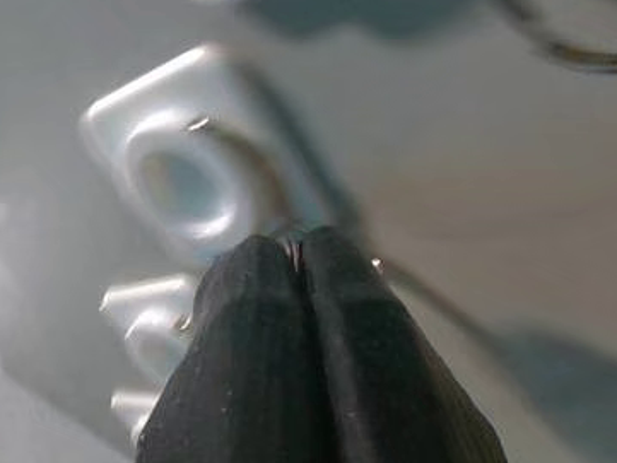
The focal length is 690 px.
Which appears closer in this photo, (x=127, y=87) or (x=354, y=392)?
(x=354, y=392)

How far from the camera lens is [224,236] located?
0.427 ft

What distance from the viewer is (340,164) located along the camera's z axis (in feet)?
0.375

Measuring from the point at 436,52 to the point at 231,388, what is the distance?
0.171ft

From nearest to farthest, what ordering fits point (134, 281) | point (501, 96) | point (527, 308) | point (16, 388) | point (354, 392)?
point (354, 392)
point (501, 96)
point (527, 308)
point (134, 281)
point (16, 388)

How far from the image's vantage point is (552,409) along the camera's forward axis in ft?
0.399

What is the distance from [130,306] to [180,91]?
0.243ft

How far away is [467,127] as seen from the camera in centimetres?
9.6

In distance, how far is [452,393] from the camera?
68 mm

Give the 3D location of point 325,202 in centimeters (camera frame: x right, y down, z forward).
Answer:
(0.3, -0.5, 12.1)

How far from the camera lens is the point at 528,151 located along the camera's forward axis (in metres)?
0.092

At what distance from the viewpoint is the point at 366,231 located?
12.0cm

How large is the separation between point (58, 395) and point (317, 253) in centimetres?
21.7

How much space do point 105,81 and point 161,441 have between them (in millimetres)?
88

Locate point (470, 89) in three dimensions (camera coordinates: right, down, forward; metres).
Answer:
(0.021, -0.019, 0.092)

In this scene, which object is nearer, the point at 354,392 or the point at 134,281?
the point at 354,392

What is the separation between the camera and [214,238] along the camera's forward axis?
132 mm

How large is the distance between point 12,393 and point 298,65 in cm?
26.4

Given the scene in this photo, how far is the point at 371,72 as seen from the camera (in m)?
0.099

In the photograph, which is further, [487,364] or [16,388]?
[16,388]

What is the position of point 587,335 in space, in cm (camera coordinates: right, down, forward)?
(4.2, 1.6, 10.8)

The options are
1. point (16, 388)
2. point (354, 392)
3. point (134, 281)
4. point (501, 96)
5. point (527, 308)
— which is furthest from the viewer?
point (16, 388)
